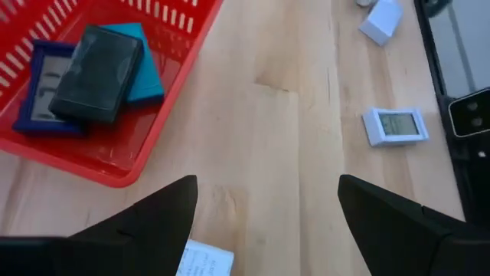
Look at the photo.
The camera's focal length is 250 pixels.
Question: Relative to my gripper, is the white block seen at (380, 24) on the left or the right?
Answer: right

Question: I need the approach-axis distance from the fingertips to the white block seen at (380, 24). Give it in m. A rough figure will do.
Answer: 0.21

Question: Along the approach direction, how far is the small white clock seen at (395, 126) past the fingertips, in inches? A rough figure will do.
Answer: 5

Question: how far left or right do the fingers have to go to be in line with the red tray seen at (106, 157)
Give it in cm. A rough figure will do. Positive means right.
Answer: -10

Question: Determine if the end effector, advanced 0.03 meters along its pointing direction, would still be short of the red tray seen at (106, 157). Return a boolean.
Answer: True

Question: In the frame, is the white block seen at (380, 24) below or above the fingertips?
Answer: Above

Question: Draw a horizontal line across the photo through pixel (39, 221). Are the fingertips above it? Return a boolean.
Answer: True

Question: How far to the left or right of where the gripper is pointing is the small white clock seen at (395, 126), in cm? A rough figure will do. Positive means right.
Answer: 13

